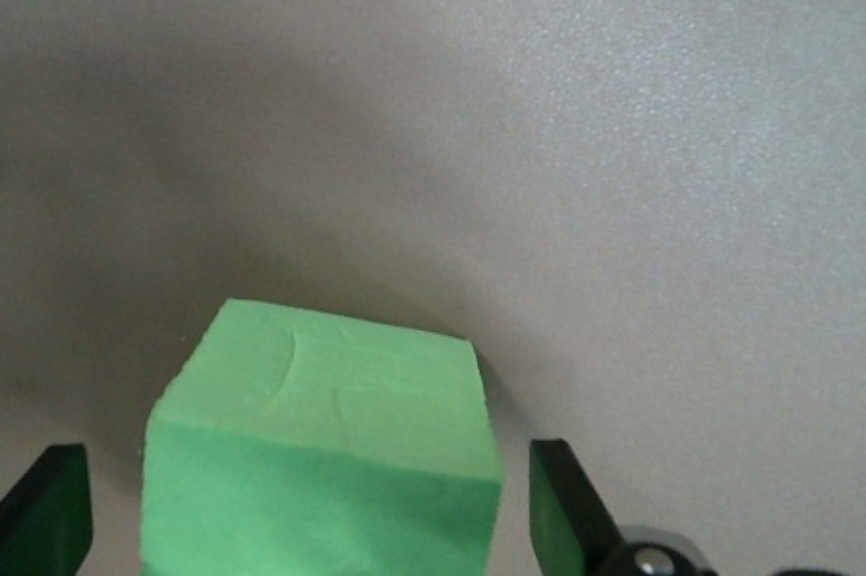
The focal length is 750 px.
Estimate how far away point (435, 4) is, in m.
0.163
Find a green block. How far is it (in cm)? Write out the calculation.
Location: (323, 470)
Edge pixels: (144, 467), (500, 488)
Size in the image = √((500 - 144)² + (488 - 467)²) = 357 px
Real size ≈ 5.8 cm
Depth = focal length · real size / size in the image = 750 · 5.8 / 357 = 12.2 cm
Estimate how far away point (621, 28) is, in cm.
16.1
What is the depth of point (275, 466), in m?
0.122
